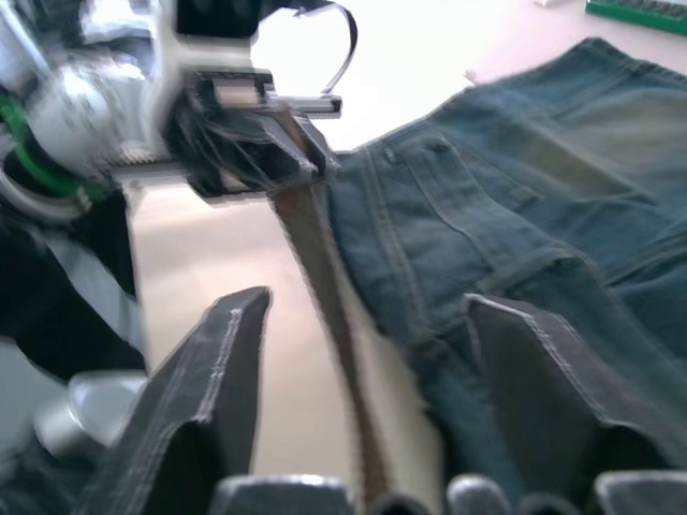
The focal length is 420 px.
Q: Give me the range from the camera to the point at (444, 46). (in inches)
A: 20.0 inches.
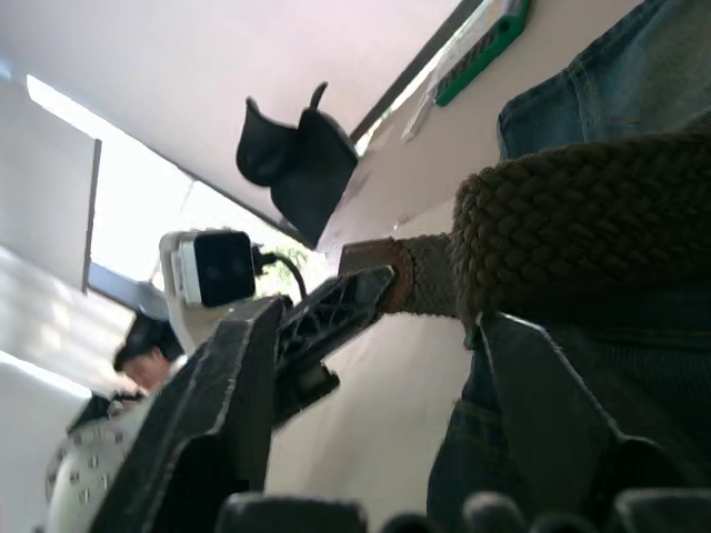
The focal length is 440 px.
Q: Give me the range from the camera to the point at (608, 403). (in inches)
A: 2.5 inches.
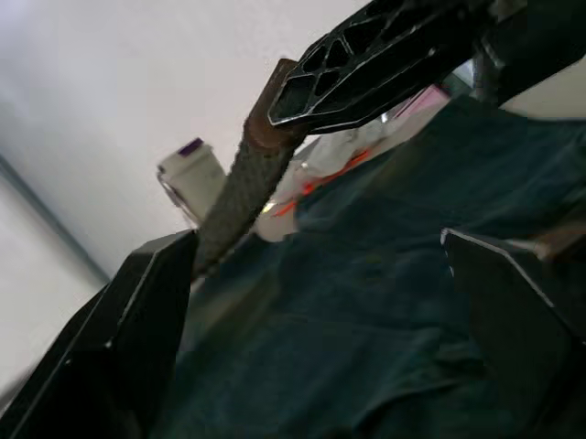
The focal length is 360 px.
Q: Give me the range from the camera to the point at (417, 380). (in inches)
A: 7.8 inches.
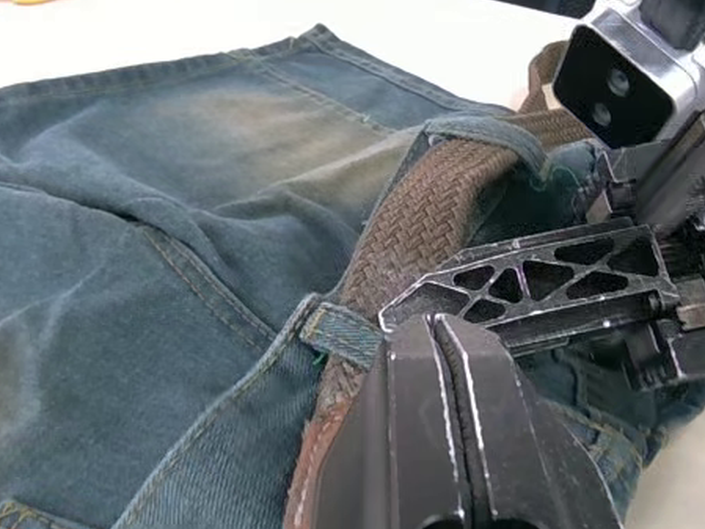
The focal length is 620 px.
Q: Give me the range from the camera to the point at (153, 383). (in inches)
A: 7.9 inches.
